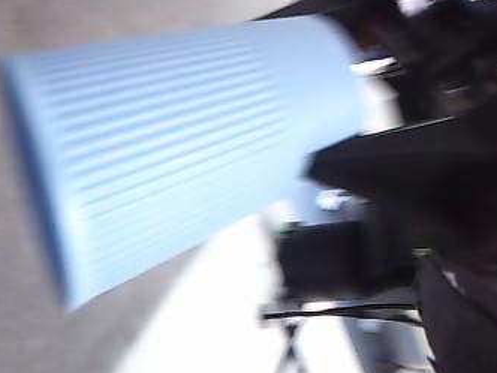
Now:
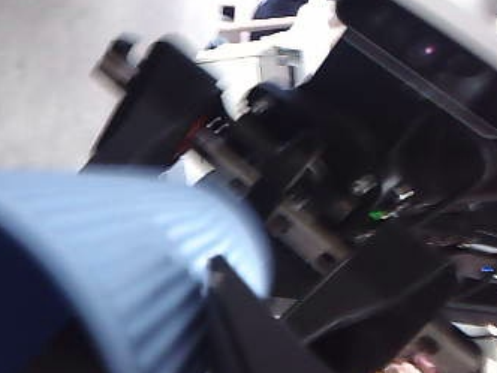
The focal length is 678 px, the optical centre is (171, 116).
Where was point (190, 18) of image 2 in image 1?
hidden
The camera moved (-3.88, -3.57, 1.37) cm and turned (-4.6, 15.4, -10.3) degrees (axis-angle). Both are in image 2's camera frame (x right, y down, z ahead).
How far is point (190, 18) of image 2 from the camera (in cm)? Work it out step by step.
Same point in image 1: hidden, so can't triangulate
Depth ≈ 72.7 cm
